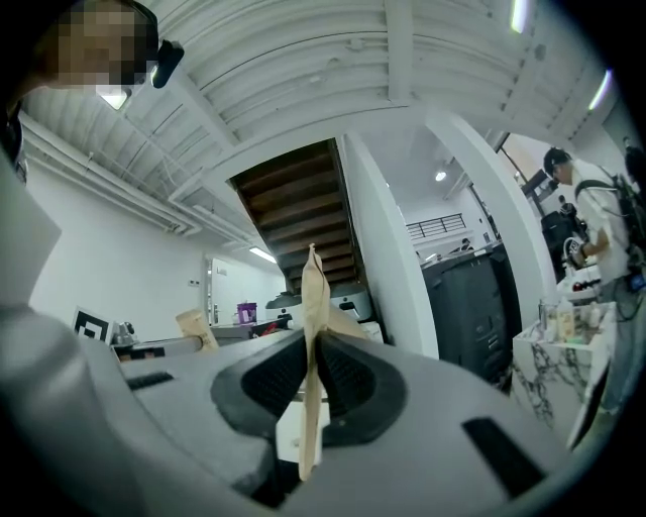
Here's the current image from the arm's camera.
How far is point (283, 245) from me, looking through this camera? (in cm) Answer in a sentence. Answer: Point (283, 245) is at a depth of 231.2 cm.
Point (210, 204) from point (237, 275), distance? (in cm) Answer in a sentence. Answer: Point (237, 275) lies at a distance from point (210, 204) of about 167.1 cm.
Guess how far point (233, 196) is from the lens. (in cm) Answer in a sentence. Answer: The distance from the camera to point (233, 196) is 170.8 cm.
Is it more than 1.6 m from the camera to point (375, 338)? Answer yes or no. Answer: No
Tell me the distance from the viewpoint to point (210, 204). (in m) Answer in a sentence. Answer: Point (210, 204) sits 1.918 m from the camera.
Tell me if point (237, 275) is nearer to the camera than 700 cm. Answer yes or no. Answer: Yes
